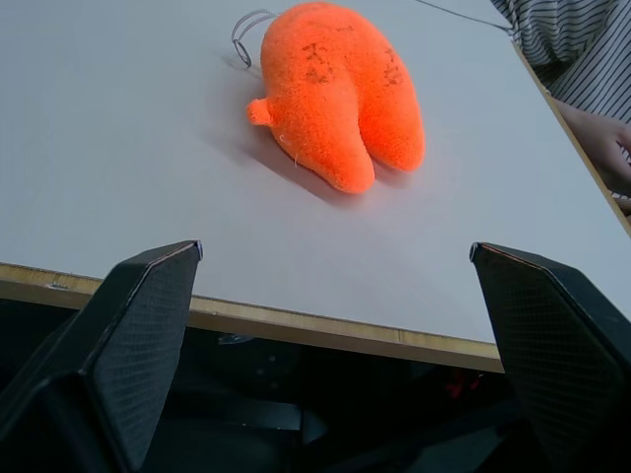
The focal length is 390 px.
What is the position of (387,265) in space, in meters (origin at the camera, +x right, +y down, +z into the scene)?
(0.038, 0.015, 0.191)

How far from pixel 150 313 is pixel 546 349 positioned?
72 millimetres

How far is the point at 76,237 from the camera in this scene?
150mm

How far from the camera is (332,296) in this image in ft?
0.558

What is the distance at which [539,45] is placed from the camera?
0.756 meters

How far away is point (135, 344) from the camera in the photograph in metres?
0.065

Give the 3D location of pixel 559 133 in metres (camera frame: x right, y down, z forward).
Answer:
(0.230, -0.093, 0.356)

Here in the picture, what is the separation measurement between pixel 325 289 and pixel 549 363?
0.356 feet

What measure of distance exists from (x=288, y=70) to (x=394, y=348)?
0.451 feet

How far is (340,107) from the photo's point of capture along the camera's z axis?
0.190 m

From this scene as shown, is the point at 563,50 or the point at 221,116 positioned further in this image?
the point at 563,50

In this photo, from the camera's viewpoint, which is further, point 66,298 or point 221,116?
point 221,116

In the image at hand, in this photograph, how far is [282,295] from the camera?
16.2 centimetres

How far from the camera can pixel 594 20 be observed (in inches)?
27.65

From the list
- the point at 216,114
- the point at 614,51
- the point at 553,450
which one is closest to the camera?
the point at 553,450

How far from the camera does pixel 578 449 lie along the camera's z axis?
0.206 feet

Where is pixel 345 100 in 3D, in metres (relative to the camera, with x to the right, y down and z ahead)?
(0.018, -0.067, 0.193)

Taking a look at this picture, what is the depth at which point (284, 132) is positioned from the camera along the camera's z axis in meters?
0.193

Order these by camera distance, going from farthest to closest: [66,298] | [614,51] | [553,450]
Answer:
[614,51] > [66,298] > [553,450]

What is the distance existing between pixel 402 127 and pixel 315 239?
0.265 ft

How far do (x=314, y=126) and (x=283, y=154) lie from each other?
0.034 meters

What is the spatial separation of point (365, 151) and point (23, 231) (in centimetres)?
15.3

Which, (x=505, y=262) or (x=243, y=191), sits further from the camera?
(x=243, y=191)
